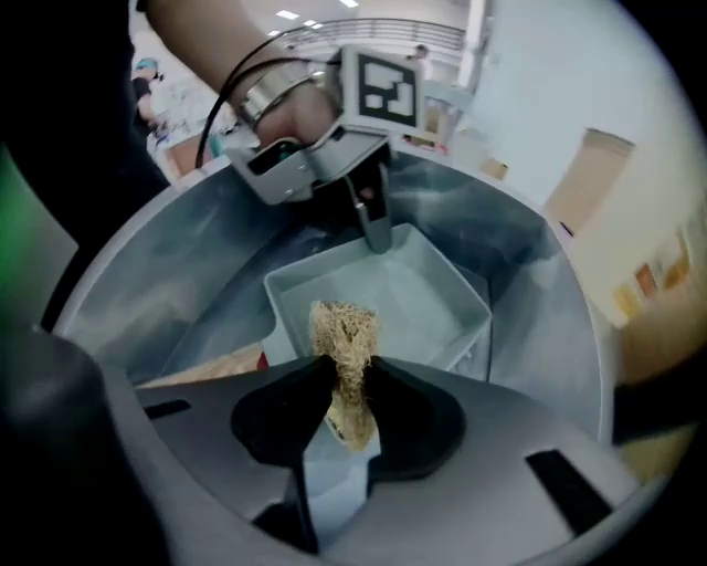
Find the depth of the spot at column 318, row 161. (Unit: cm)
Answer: ~10.0 centimetres
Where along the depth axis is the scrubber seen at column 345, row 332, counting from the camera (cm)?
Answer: ~10.3 centimetres
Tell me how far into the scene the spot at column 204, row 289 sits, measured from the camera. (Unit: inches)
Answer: ~5.8 inches
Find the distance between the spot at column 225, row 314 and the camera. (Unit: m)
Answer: ~0.159 metres
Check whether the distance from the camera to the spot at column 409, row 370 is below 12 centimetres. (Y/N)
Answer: Y
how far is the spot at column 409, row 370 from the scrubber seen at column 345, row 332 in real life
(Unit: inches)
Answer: ~1.8 inches
